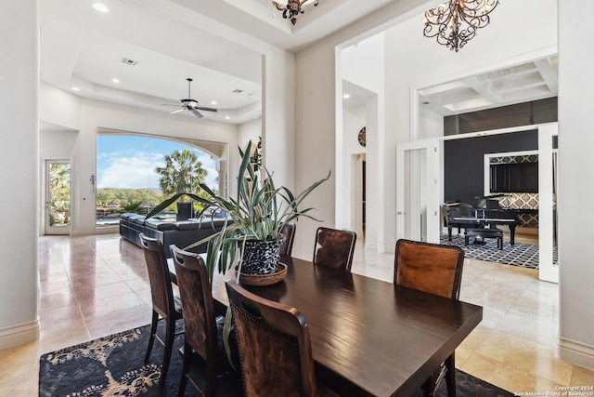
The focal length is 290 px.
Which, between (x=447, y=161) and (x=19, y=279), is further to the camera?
(x=447, y=161)

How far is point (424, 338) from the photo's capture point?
1075mm

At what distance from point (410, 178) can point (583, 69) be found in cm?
358

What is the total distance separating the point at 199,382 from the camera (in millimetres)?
1890

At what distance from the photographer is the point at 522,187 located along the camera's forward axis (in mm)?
8094

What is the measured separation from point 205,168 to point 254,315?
33.8ft

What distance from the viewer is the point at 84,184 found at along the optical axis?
7.86 metres

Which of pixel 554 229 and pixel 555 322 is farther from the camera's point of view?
pixel 554 229

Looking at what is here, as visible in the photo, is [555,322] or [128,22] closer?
[555,322]

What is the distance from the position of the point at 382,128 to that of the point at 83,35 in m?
5.55

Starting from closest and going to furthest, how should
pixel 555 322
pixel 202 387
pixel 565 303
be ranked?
pixel 202 387, pixel 565 303, pixel 555 322

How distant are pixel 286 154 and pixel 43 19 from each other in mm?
3868

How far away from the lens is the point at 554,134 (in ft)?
13.1

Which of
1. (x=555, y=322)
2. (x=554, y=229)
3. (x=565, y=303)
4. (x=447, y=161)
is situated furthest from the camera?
(x=447, y=161)

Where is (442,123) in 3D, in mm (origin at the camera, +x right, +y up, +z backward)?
(3492, 1808, -6902)

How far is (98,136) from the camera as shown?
8242 mm

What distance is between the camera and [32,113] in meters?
2.40

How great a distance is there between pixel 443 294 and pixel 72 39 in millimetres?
6199

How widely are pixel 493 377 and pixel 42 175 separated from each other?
1057 cm

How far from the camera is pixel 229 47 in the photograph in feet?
13.3

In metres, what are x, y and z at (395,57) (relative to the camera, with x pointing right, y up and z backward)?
(2.02, 2.89, -5.88)

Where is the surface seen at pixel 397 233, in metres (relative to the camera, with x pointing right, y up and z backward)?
(2.01, -0.71, -5.74)

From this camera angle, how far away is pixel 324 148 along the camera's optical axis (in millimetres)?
3877
